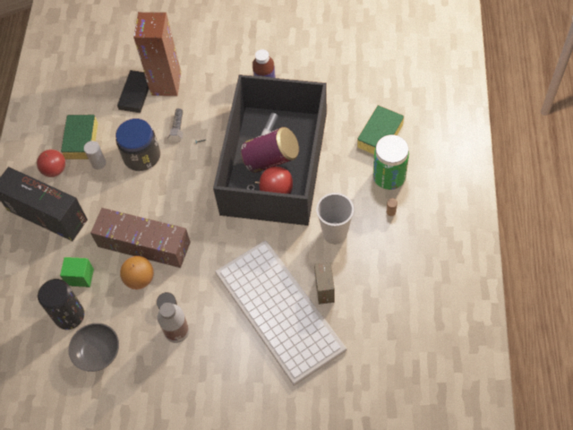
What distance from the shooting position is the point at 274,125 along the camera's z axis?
6.675 feet

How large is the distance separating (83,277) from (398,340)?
664 millimetres

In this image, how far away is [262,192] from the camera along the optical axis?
5.957 feet

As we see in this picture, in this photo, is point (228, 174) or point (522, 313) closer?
point (228, 174)

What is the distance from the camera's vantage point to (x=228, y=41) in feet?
7.103

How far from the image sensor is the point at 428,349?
5.774 ft

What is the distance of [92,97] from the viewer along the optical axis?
6.904 feet

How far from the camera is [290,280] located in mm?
1829

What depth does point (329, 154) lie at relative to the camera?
1993mm

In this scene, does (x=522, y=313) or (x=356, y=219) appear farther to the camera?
(x=522, y=313)

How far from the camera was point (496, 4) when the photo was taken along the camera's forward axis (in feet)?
9.777

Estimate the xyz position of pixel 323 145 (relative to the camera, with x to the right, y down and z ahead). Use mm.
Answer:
(85, -160, 2005)

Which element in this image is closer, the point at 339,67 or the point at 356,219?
the point at 356,219

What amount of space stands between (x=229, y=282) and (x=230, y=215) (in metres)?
0.166

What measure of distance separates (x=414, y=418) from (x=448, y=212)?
0.465m

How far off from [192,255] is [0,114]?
4.245ft

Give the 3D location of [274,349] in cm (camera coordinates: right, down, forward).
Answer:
(-2.4, 27.2, 176.2)
